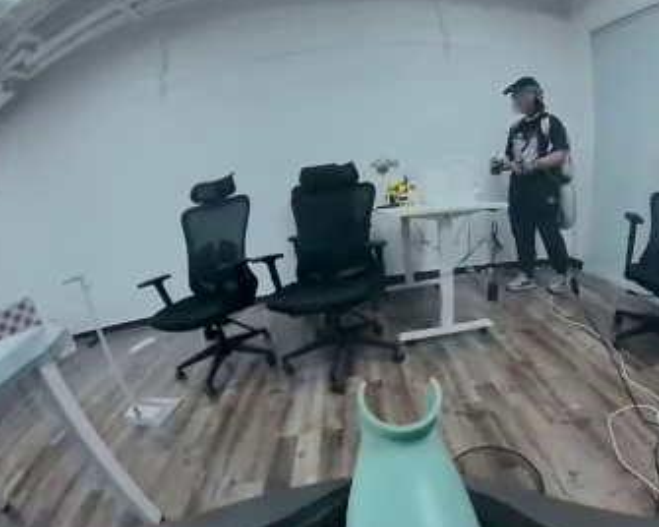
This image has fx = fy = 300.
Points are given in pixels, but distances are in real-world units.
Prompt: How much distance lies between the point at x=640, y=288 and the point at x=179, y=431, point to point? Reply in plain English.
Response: Roughly 3.41 m.

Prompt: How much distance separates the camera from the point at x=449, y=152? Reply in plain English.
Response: Around 2.48 m.

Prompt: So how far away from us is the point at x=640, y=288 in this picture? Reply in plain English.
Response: Somewhere near 1.66 m.

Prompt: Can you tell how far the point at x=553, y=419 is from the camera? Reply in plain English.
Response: Around 0.83 m.

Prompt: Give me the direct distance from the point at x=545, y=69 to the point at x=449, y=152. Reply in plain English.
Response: Just about 1.29 m.

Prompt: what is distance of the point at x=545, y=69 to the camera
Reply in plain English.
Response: Roughly 2.18 m from the viewpoint.

